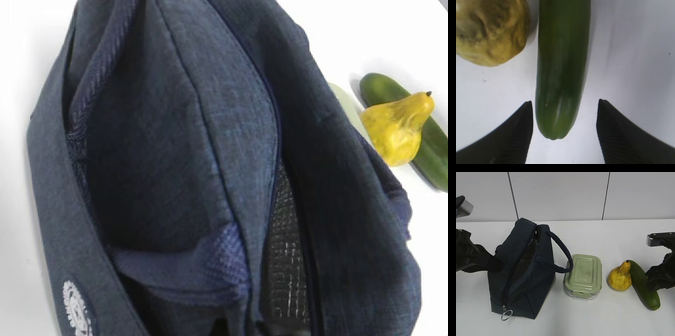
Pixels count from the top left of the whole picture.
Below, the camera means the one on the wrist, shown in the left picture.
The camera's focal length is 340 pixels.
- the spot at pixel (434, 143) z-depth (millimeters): 415
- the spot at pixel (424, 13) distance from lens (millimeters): 641
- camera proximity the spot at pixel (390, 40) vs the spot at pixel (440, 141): spot at pixel (440, 141)
